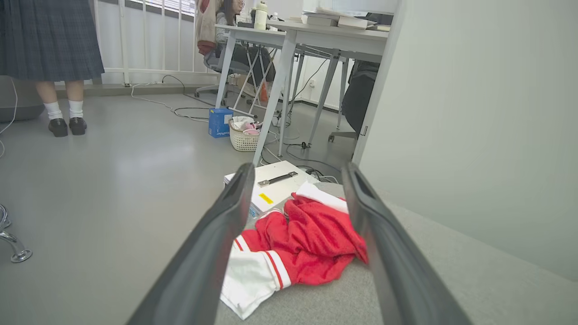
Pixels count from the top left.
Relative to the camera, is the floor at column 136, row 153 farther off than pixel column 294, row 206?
Yes
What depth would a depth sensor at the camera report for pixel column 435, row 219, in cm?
Estimated at 65.8 centimeters.
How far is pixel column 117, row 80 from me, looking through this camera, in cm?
217.6 centimeters, roughly.
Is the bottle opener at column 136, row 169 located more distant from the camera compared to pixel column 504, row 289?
I can't see the bottle opener here.
